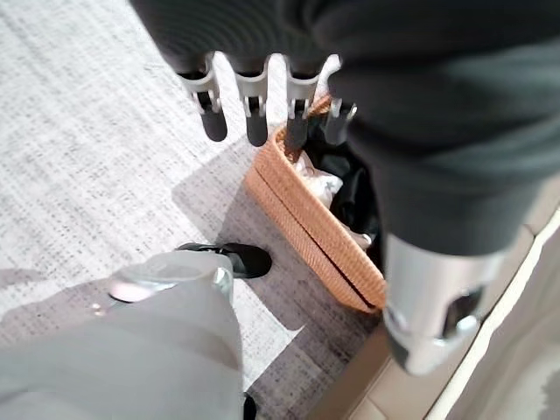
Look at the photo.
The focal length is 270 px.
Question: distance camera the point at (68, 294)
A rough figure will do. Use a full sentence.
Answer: From where the picture was taken, the point at (68, 294) is about 52 cm away.

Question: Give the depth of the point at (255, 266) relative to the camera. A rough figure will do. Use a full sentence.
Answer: The point at (255, 266) appears at a camera distance of 58 cm.

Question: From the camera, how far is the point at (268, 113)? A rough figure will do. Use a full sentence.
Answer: The point at (268, 113) sits 67 cm from the camera.

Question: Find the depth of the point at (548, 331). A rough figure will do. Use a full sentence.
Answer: The point at (548, 331) sits 39 cm from the camera.

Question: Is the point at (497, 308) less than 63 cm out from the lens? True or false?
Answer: True

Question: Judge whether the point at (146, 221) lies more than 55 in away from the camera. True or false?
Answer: False

